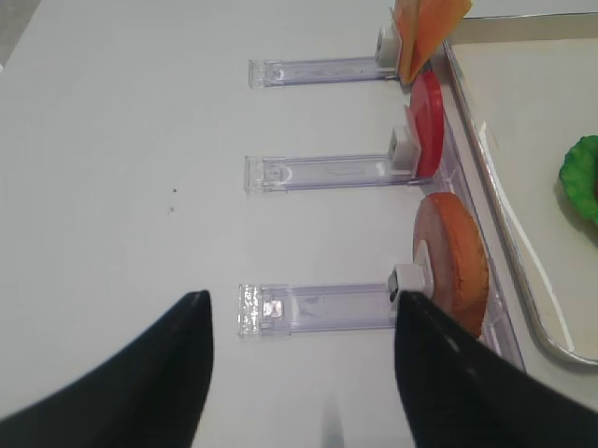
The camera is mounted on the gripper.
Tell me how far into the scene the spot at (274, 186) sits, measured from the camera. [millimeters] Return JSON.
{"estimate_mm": 400}
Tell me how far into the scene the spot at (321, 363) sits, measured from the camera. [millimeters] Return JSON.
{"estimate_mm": 308}
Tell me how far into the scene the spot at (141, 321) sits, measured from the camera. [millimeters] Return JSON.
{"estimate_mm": 333}
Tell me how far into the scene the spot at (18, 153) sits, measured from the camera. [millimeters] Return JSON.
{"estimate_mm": 439}
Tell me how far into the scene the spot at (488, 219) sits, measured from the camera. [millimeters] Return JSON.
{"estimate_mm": 365}
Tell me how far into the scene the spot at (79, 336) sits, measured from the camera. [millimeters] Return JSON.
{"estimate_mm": 329}
